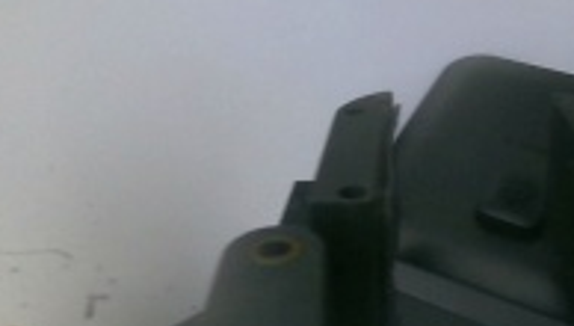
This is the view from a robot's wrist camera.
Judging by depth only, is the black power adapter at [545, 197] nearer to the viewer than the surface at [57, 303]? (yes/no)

Yes.

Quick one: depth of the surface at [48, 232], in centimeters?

21.6 cm.

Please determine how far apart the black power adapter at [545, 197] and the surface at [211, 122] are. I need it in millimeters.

158 mm.

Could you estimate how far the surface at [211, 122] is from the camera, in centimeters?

23.6 cm.

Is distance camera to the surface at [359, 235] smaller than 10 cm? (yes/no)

Yes.

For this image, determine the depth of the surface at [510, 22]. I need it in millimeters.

241 mm.

